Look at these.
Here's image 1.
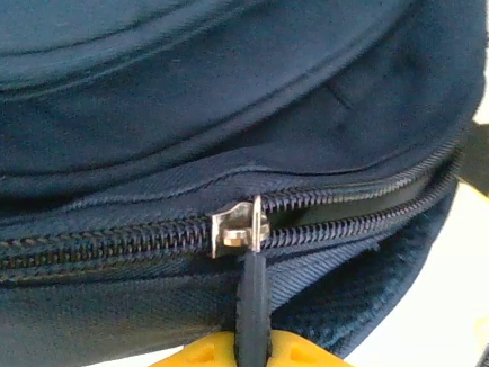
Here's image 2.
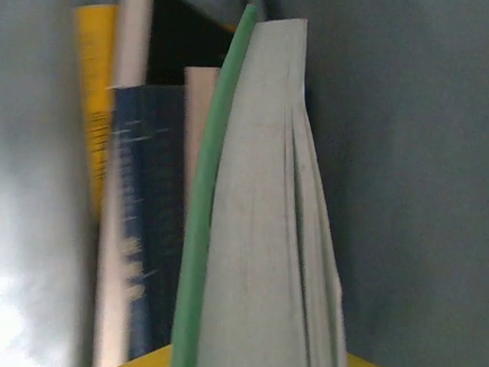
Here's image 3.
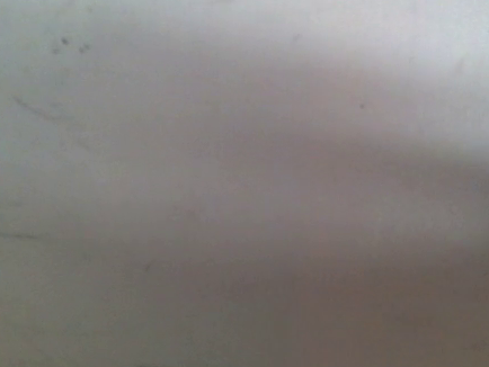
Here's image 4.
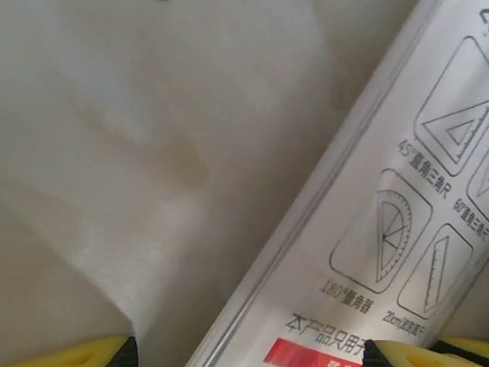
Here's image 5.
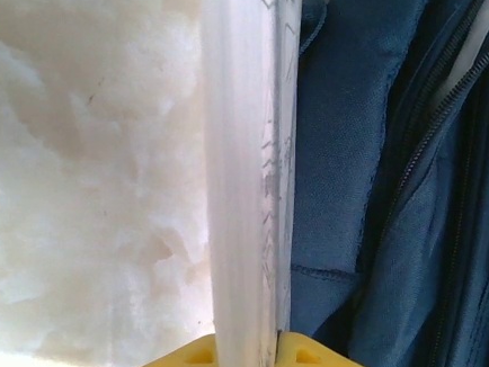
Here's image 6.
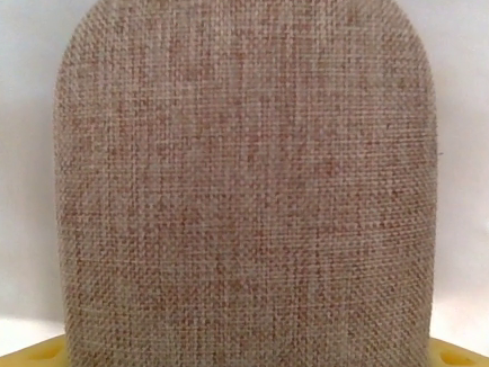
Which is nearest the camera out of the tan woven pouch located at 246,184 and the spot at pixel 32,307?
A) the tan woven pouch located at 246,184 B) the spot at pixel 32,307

A

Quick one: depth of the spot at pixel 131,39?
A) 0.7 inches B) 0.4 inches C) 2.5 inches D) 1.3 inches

C

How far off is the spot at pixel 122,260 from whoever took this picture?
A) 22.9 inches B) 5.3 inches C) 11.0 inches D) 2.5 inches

D

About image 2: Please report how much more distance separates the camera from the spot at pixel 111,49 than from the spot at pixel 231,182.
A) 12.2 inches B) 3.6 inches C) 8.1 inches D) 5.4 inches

B

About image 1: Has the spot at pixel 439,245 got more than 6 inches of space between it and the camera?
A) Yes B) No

A

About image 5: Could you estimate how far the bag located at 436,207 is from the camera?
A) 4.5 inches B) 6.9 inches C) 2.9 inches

B

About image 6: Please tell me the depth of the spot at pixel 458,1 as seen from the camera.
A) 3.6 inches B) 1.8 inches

A

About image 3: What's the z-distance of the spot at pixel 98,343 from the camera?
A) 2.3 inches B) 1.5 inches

A

